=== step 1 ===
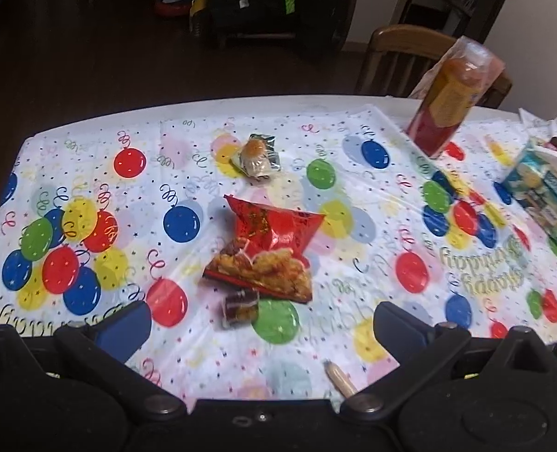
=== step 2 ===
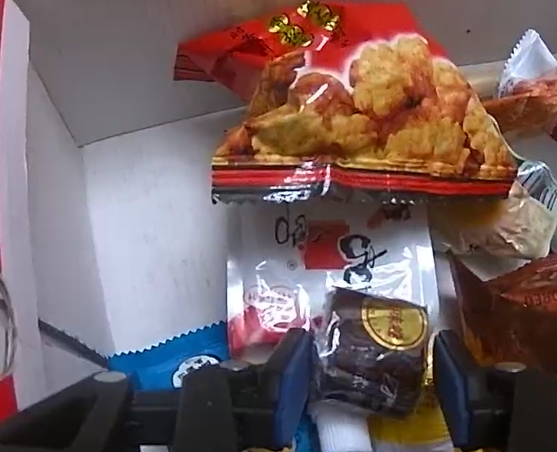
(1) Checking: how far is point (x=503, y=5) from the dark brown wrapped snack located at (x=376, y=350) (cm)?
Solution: 16.4
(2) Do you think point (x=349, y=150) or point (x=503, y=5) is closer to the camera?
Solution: point (x=349, y=150)
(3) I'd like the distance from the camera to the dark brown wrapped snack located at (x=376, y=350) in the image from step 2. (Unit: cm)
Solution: 15.1
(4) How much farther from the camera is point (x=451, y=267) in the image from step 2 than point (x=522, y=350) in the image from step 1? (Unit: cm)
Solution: 11.8
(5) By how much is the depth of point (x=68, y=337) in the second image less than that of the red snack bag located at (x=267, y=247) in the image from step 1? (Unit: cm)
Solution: 13.8
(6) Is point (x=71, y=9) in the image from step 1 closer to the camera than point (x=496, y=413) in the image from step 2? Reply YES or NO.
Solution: NO
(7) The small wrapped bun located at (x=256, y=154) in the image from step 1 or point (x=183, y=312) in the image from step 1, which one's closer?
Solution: point (x=183, y=312) in the image from step 1
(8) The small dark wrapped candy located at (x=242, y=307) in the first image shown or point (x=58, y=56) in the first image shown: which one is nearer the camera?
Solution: small dark wrapped candy located at (x=242, y=307) in the first image shown
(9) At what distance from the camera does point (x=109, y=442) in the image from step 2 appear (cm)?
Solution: 8.0
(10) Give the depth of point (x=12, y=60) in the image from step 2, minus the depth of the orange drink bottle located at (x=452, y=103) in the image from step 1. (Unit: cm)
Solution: -24.5
